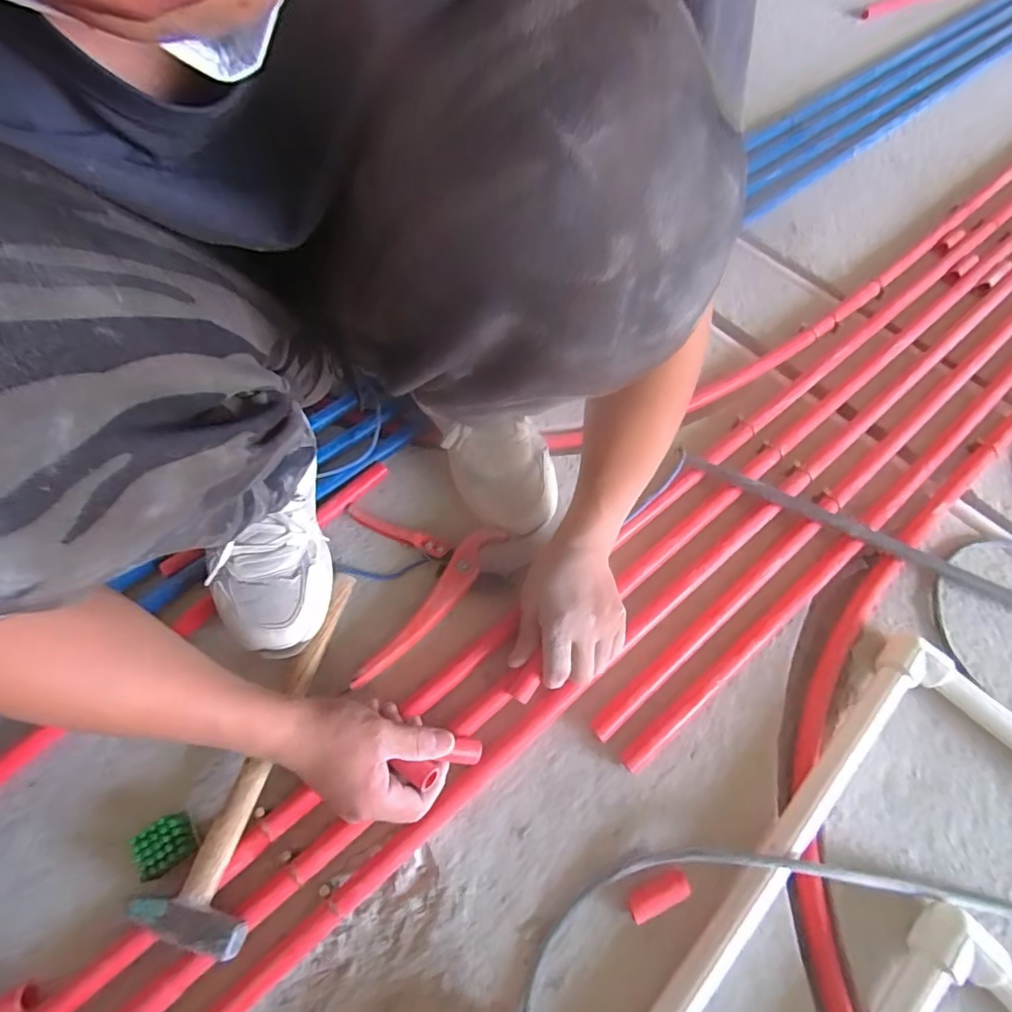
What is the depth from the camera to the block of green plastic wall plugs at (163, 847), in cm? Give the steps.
Edge pixels: (134, 865), (193, 823)
Real size across the line of sight ~ 6.1 cm
Size in the image = sqrt((193 - 134)**2 + (865 - 823)**2) = 72 px
Focal length ~ 510 px
Depth = focal length * real size / size in the image = 510 * 6.1 / 72 = 43.2 cm
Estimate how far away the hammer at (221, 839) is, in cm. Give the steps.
Edge pixels: (355, 580), (136, 925)
Real size across the line of sight ~ 36.6 cm
Size in the image = sqrt((355 - 136)**2 + (925 - 580)**2) = 409 px
Depth = focal length * real size / size in the image = 510 * 36.6 / 409 = 45.6 cm
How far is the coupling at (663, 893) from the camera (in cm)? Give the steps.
Edge pixels: (628, 911), (687, 880)
Real size across the line of sight ~ 5.5 cm
Size in the image = sqrt((687 - 628)**2 + (911 - 880)**2) = 67 px
Depth = focal length * real size / size in the image = 510 * 5.5 / 67 = 41.9 cm
